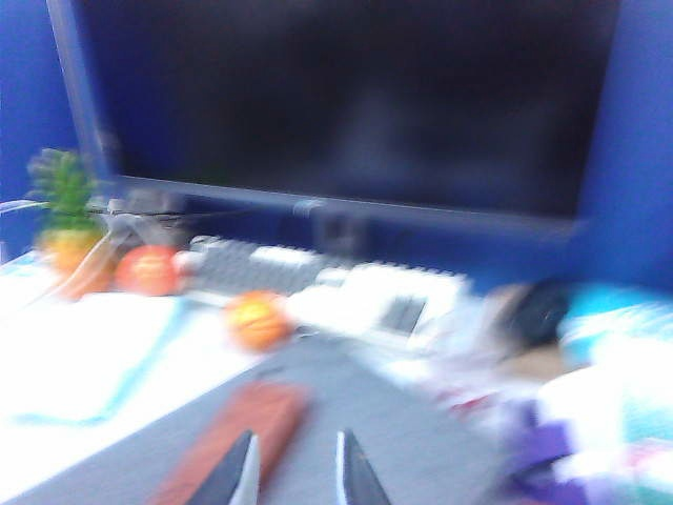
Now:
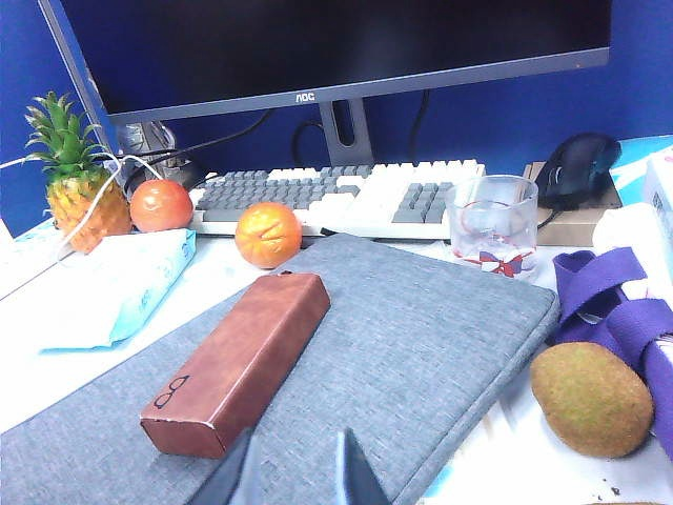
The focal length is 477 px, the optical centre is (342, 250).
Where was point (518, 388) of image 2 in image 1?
out of view
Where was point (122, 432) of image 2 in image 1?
out of view
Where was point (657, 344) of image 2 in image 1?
out of view
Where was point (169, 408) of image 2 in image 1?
out of view
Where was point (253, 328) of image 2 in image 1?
hidden
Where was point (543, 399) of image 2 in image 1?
out of view
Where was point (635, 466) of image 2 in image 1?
out of view
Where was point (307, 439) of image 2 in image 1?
out of view
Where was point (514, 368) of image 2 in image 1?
out of view
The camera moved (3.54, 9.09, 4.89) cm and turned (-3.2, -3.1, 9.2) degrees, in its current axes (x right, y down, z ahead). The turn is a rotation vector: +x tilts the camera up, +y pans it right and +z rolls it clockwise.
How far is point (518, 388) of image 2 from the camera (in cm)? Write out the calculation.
Same point in image 1: out of view, so can't triangulate
Estimated depth: about 33.6 cm
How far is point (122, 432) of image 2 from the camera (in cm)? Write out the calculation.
Same point in image 1: out of view, so can't triangulate
Estimated depth: about 34.6 cm
